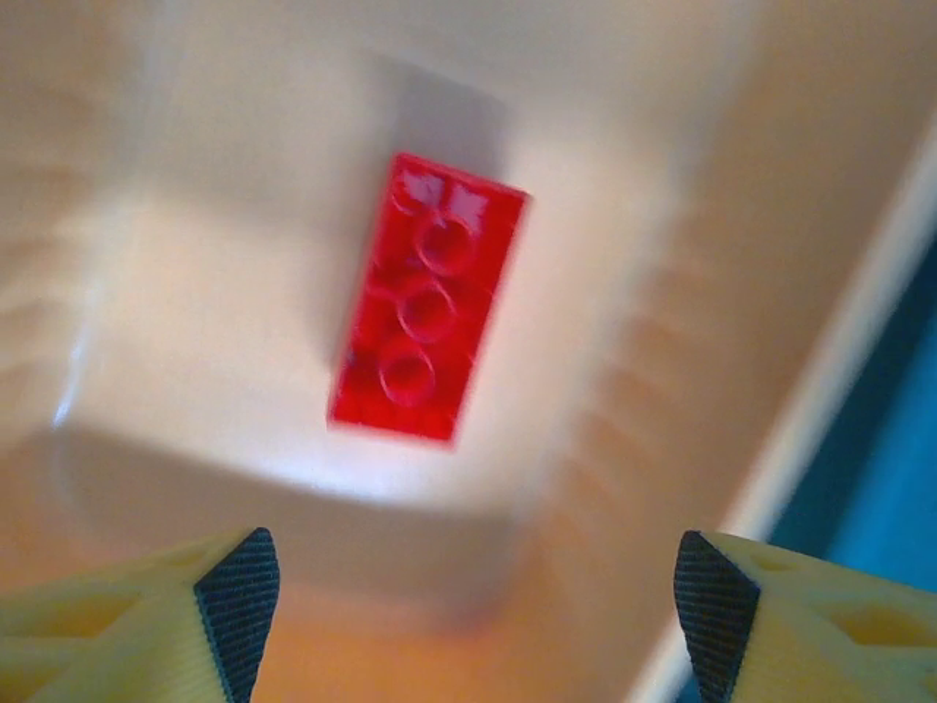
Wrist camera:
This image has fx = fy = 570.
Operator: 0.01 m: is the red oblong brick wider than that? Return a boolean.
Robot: True
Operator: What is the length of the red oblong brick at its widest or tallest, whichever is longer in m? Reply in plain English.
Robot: around 0.062 m
